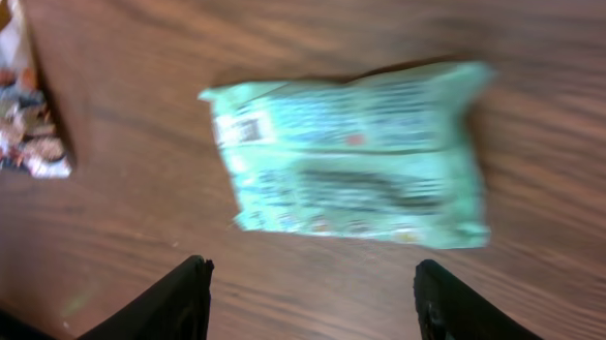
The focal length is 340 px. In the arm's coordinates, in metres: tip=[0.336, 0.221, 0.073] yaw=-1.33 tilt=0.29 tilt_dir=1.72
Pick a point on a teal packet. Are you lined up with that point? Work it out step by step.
Teal packet: pixel (349, 155)
Going straight down, the gripper lands at: (363, 175)
Error right in the image ~ -0.007 m
Error up in the image ~ 0.009 m
Image right, in the arm's axes = (cos(yaw), sin(yaw)) = (cos(-1.33), sin(-1.33)) = (0.238, -0.971)
Image up, in the arm's axes = (-sin(yaw), cos(yaw)) = (0.971, 0.238)
Move = error right * image right + error up * image up = -0.007 * (0.238, -0.971) + 0.009 * (0.971, 0.238) = (0.007, 0.009) m
New position = tip + move = (0.336, 0.221) + (0.007, 0.009) = (0.343, 0.230) m
Length of the move = sqrt(0.007**2 + 0.009**2) = 0.011 m
Lined up (within 0.02 m)? 0.011 < 0.02, so yes
